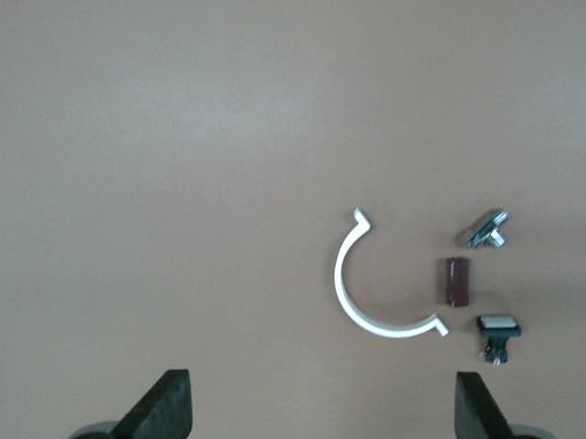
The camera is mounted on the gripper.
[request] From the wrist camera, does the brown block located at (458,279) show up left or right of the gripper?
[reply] right
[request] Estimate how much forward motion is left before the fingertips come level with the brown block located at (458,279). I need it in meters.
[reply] 0.41 meters
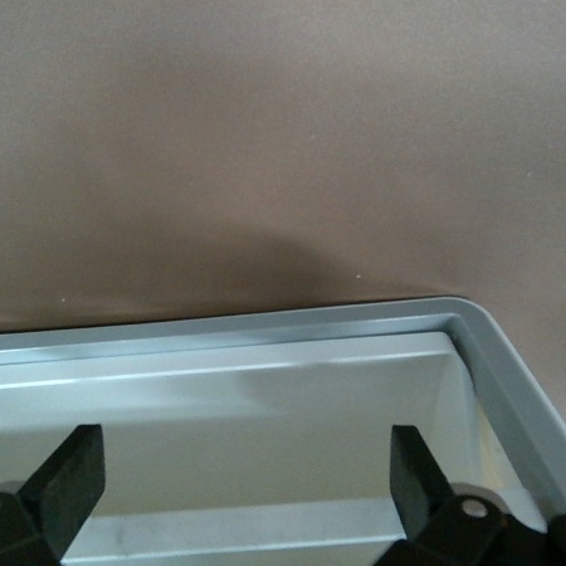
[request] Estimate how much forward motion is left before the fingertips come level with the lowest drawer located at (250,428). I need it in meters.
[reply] 0.05 meters
